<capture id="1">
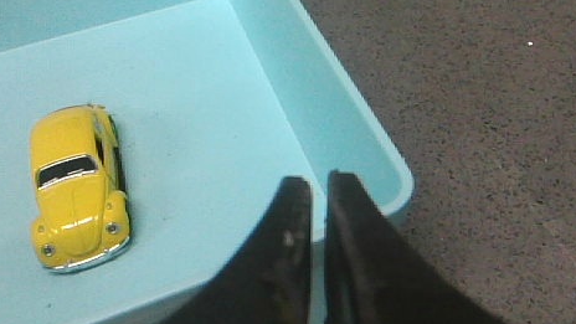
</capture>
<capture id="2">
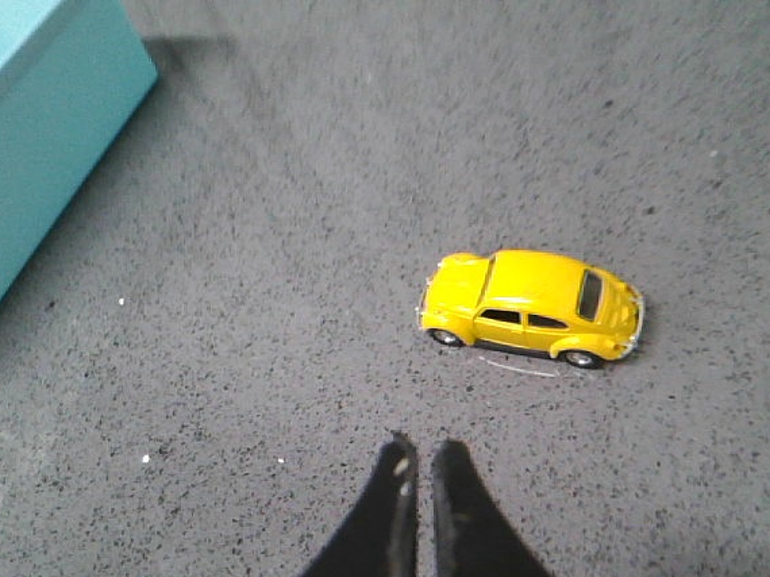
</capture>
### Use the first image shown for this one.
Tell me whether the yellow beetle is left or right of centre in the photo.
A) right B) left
B)

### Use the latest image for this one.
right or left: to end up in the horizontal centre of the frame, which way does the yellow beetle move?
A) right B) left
B)

